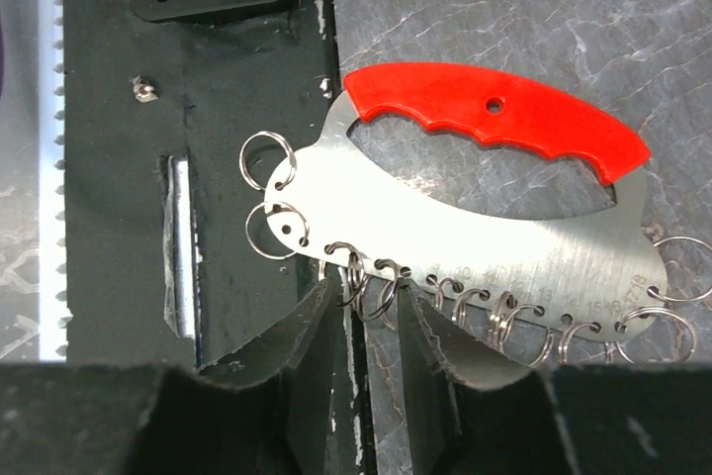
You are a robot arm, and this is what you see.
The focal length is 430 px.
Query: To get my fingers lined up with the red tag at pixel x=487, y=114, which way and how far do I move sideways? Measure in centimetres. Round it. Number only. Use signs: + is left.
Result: -5
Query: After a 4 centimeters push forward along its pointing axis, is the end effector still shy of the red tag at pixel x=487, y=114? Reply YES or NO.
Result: YES
